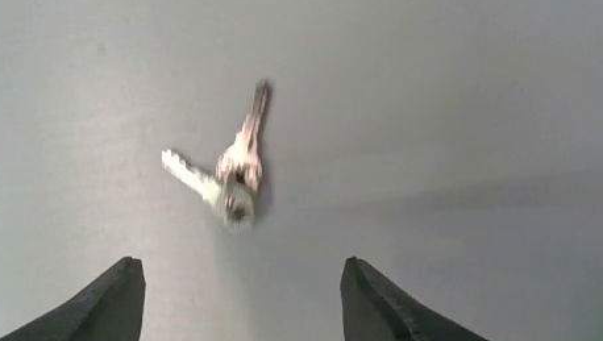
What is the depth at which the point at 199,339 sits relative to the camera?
0.180 m

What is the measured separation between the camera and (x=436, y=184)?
166 mm

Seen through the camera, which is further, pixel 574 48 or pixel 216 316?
pixel 216 316

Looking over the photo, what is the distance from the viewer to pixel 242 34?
16.7 centimetres

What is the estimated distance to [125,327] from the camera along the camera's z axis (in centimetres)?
11.8

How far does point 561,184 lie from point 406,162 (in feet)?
0.138

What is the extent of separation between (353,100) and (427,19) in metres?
0.029

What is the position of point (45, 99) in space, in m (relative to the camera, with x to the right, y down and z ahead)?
(-0.082, -0.023, 0.177)

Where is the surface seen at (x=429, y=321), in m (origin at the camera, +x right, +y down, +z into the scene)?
(0.022, 0.027, 0.101)

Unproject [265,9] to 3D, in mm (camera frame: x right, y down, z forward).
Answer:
(-11, -46, 166)

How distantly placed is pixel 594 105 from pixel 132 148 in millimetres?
132

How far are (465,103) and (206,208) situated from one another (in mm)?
81

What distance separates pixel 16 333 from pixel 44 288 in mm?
105

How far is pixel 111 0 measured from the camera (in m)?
0.171

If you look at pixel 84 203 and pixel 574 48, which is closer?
pixel 574 48

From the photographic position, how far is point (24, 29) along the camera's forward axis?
17.5 cm

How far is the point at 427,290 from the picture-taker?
17.0 centimetres

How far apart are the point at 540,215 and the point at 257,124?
0.084 m

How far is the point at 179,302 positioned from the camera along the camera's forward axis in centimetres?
17.9

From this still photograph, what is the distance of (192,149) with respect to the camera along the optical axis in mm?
173
